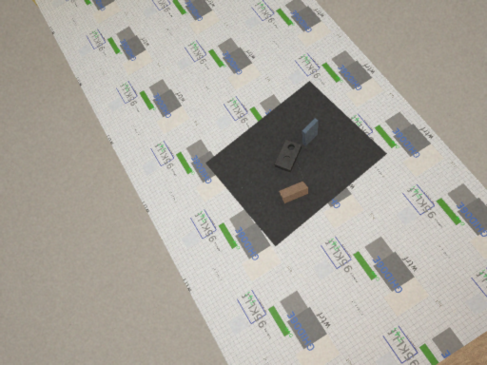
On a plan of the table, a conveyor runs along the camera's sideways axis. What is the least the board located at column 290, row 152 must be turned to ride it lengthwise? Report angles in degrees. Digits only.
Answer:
65
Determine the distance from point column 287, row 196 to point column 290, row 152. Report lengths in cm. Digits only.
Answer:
12.7
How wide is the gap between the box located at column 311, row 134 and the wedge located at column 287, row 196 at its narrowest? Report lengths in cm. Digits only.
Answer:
9.6
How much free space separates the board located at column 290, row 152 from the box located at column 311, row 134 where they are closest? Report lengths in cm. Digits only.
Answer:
1.0
